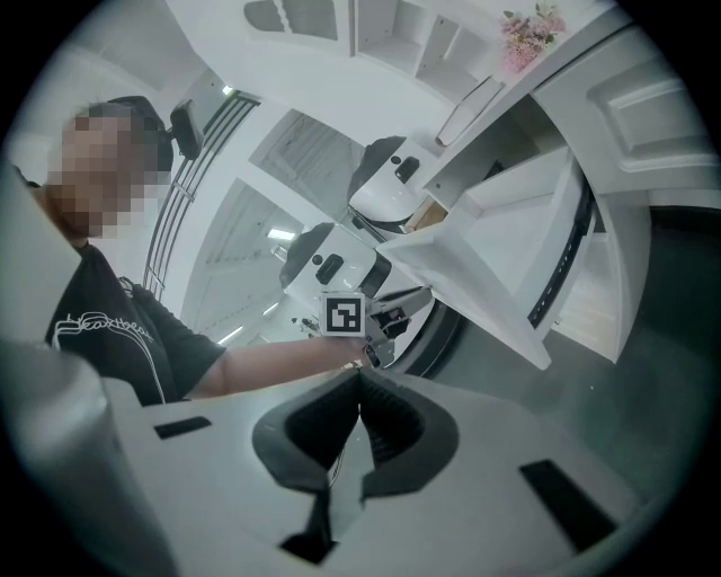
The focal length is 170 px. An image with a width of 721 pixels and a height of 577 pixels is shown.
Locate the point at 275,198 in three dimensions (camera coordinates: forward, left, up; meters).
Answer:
(1.509, 0.859, 0.881)

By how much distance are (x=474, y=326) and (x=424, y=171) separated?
86.2cm

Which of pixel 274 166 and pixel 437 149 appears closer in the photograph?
pixel 437 149

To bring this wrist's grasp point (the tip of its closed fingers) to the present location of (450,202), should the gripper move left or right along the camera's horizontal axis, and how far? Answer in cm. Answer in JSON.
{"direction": "right", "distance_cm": 27.1}

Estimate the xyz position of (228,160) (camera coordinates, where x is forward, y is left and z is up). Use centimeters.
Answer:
(136.5, 149.2, 141.5)

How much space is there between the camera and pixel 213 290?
2.584 m

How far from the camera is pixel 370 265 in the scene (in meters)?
0.884

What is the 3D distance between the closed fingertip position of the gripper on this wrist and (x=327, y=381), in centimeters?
2.3

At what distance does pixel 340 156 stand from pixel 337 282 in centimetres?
384.3

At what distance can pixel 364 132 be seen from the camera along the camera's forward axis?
1163mm

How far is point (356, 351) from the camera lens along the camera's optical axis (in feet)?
0.914

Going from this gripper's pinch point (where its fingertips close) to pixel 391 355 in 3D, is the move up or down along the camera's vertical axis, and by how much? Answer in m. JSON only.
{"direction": "down", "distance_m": 0.067}

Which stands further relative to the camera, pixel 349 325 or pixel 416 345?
pixel 416 345

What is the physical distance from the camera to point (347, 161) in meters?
3.743

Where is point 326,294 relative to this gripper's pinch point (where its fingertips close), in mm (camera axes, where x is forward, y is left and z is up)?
(135, 42, 40)

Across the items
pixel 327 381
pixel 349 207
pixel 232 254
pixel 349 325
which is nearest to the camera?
pixel 327 381

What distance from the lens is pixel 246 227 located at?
2450 mm

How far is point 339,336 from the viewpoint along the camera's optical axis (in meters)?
0.269

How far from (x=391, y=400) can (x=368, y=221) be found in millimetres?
1076

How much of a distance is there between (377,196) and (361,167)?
0.627ft

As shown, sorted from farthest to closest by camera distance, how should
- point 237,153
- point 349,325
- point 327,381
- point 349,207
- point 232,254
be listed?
point 232,254 → point 237,153 → point 349,207 → point 349,325 → point 327,381

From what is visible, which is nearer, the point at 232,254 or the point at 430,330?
the point at 430,330

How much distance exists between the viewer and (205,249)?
1.663m

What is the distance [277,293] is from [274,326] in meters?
1.139

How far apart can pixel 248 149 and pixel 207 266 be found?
1758 millimetres

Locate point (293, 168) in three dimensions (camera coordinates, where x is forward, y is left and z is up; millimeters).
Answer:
(2431, 1129, 1983)

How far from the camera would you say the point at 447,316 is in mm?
888
